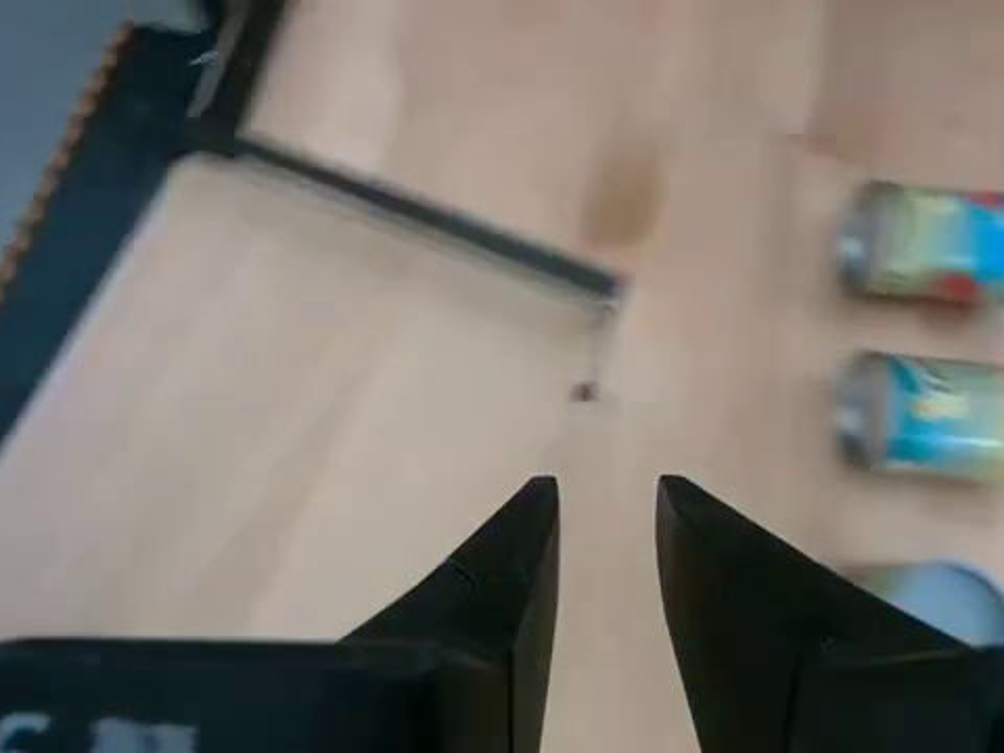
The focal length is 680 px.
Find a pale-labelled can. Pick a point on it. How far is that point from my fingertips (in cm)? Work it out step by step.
Where the fingertips would meet: at (604, 502), depth ≈ 11.0 cm
Pale-labelled can: at (961, 419), depth ≈ 34.8 cm
Ahead = object depth − fingertip depth = 34.8 − 11.0 = 23.8 cm
Right of the fingertips ≈ 20.7 cm
Down from the fingertips ≈ -0.1 cm
Total distance = √(ahead² + right² + down²) = √(23.8² + 20.7² + (-0.1)²) = 31.5 cm
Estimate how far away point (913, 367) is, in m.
0.359
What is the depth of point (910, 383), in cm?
35.3
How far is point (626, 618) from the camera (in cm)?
38.2
